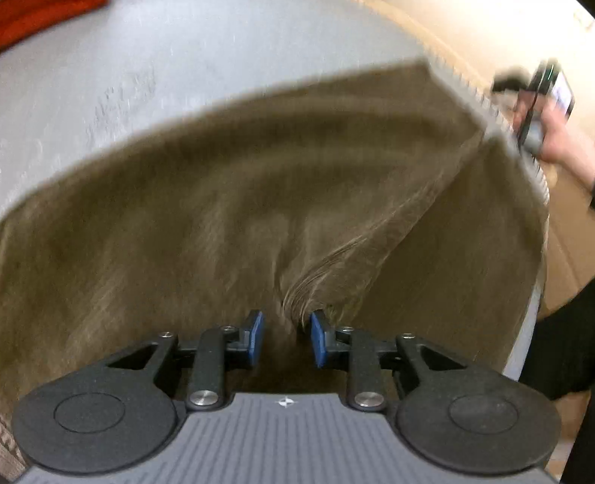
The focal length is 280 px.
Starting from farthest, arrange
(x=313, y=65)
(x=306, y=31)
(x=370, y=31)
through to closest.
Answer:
(x=370, y=31), (x=306, y=31), (x=313, y=65)

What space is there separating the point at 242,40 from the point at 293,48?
0.253 ft

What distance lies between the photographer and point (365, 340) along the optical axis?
0.094m

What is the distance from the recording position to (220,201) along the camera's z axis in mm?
183

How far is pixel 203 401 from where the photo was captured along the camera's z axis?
5.8cm

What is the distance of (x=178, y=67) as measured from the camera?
24.7 centimetres

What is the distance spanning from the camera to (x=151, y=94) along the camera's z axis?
0.710 feet

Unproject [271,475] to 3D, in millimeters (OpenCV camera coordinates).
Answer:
(-4, 43, 39)

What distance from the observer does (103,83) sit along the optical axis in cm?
20.5

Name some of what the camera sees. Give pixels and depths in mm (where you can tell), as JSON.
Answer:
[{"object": "grey mattress", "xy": [183, 64], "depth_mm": 252}, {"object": "brown corduroy pants", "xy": [229, 207]}]

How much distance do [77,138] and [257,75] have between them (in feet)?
0.663

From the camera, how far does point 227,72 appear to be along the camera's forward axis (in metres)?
0.265

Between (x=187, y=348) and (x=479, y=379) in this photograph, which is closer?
(x=479, y=379)

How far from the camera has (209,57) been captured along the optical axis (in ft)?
0.892

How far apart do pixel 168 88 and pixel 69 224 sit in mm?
169

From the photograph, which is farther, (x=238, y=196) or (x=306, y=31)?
(x=306, y=31)

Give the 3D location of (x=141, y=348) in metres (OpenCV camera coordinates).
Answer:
(-0.052, 0.035, 0.079)

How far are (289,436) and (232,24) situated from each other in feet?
1.610
